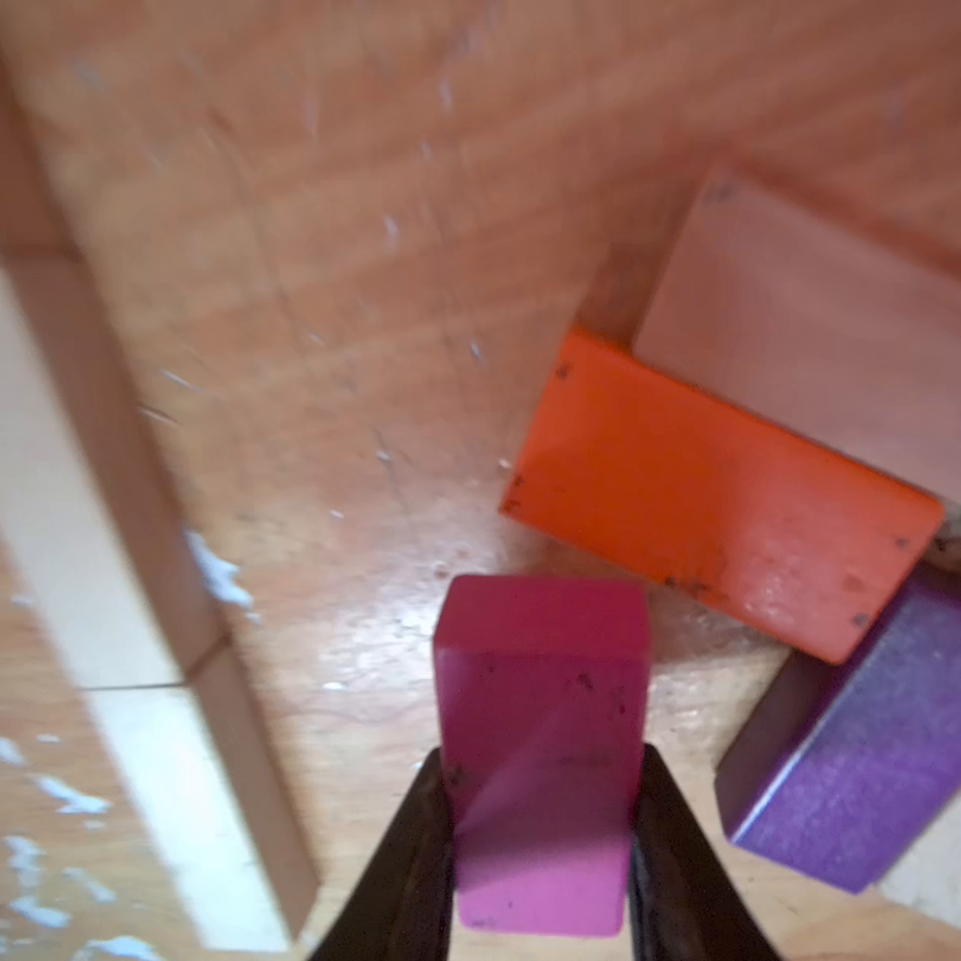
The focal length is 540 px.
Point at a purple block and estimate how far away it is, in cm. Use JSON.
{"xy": [862, 738], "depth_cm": 9.3}
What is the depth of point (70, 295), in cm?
9.4
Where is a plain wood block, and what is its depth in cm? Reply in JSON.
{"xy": [846, 342], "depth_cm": 7.5}
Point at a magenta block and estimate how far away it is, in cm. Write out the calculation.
Position in the image: (542, 645)
Opposite edges: (442, 753), (641, 758)
Size in pixels = √((641 - 442)² + (758 - 753)²) = 199 px
Real size ≈ 2.8 cm
Distance from the camera = focal length · real size / size in pixels = 540 · 2.8 / 199 = 7.6 cm
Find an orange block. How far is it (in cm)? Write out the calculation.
Position in the image: (702, 498)
Opposite edges: (677, 588), (758, 419)
Size in pixels = √((758 - 677)² + (588 - 419)²) = 187 px
Real size ≈ 2.8 cm
Distance from the camera = focal length · real size / size in pixels = 540 · 2.8 / 187 = 8.1 cm
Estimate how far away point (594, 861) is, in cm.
8.1
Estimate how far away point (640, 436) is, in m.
0.080
